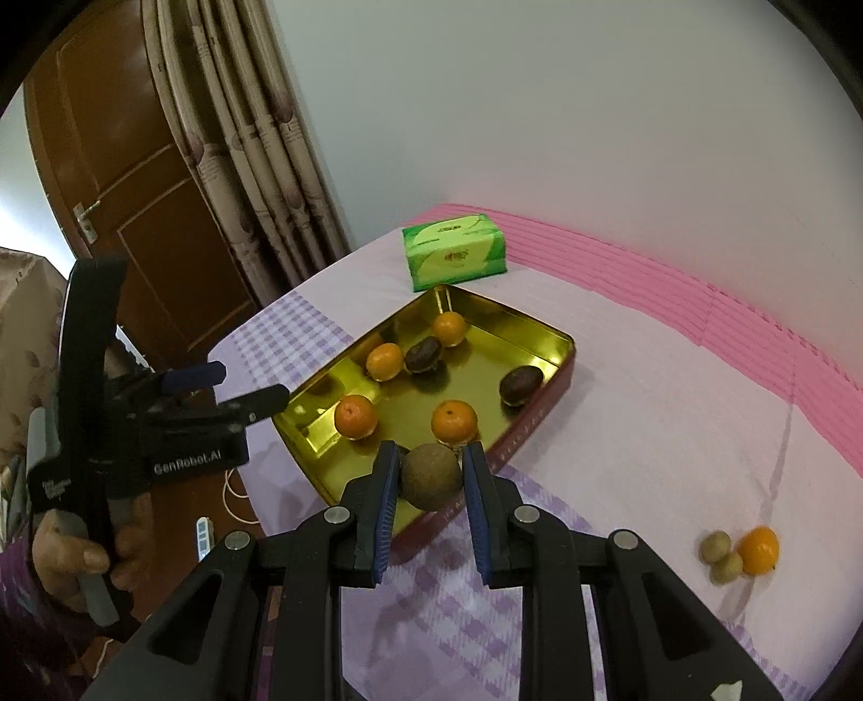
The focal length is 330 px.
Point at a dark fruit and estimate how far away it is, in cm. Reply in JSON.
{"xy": [519, 383], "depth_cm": 27.3}
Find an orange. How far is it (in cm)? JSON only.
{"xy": [355, 417], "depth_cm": 28.3}
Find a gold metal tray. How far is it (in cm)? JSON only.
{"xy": [505, 339], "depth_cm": 34.7}
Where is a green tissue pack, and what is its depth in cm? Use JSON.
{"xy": [459, 249], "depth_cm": 40.9}
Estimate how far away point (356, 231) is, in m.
1.141
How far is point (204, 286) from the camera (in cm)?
110.3
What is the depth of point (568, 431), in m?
0.262
